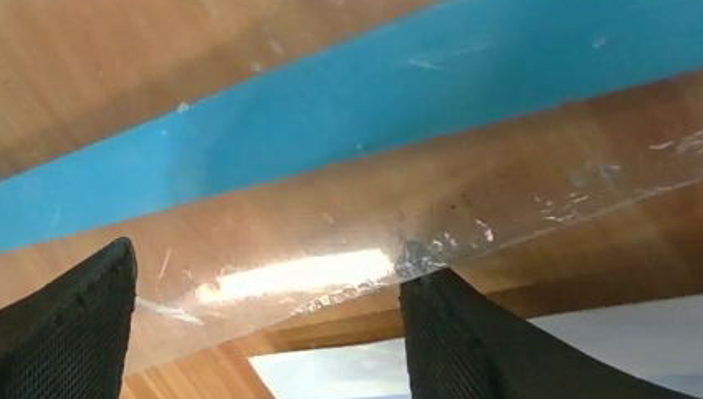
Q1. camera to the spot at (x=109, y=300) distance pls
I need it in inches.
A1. About 4.9 inches from the camera.

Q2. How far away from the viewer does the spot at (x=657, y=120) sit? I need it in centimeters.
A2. 11.6 centimeters.

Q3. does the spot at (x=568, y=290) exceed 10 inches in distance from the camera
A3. No

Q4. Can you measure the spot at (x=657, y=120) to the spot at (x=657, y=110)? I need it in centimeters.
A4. I'd say 0.2 centimeters.

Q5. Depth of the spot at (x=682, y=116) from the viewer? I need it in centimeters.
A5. I'd estimate 11.4 centimeters.

